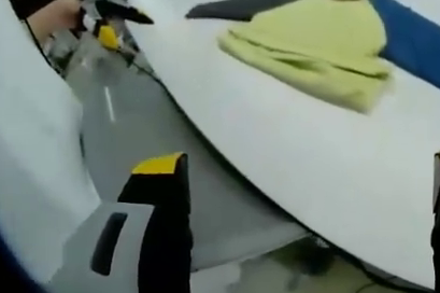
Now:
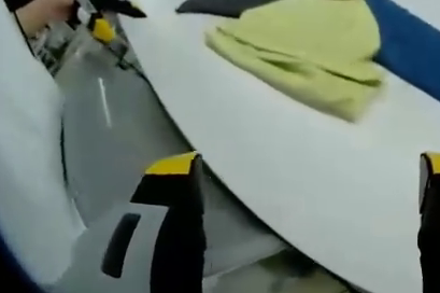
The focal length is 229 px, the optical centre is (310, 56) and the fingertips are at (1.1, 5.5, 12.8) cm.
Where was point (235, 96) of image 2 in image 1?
[250, 94]
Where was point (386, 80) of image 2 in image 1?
[393, 73]
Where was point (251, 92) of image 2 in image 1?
[266, 89]
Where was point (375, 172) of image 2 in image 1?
[388, 158]
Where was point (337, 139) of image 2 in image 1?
[349, 130]
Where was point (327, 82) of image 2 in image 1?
[339, 77]
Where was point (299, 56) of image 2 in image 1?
[310, 54]
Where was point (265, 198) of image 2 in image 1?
[284, 187]
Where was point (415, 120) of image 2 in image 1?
[422, 109]
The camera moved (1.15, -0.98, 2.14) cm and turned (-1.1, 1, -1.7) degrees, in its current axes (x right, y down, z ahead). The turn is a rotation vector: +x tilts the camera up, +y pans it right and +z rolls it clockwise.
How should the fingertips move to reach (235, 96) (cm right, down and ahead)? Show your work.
Same point in image 1: (250, 94)
Lens distortion: too large to triangulate
Depth ≈ 33.8 cm
Right of the camera ≈ -11.7 cm
Down from the camera ≈ 6.1 cm
Offset = (right, down, depth) − fingertips = (-11.7, 6.1, 33.8) − (1.1, 5.5, 12.8) = (-12.8, 0.6, 21.0) cm
Would closing now pinch that exact spot? no
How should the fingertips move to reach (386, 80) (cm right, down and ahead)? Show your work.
Same point in image 1: (393, 73)
Lens distortion: small
Without the rotation = (393, 73) rotated by (1.1, -1, 1.7) degrees = (388, 71)
Disparity in y = 71 − 80 = -9 px, too small to triangulate
Depth ≈ 30.8 cm
Right of the camera ≈ 10.7 cm
Down from the camera ≈ 3.3 cm
Offset = (right, down, depth) − fingertips = (10.7, 3.3, 30.8) − (1.1, 5.5, 12.8) = (9.6, -2.2, 18.0) cm
Would closing now pinch that exact spot? no
